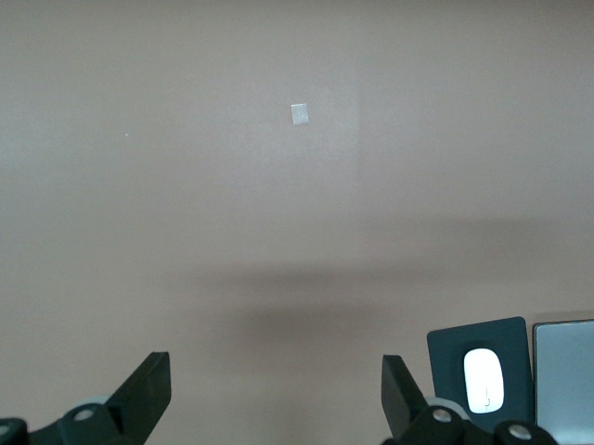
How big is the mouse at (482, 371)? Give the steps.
Real size ≈ 10.2 cm
Edges: (480, 349), (488, 411)
Size in pixels = √((488 - 480)² + (411 - 349)²) = 63 px
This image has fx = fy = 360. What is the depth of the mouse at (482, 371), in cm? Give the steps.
Distance = focal length · real size / size in pixels = 360 · 10.2 / 63 = 58.3 cm
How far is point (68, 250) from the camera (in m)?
0.597
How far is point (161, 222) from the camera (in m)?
0.586
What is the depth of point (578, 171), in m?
0.553
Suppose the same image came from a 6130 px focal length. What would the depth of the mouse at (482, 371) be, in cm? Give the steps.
Distance = focal length · real size / size in pixels = 6130 · 10.2 / 63 = 992.5 cm
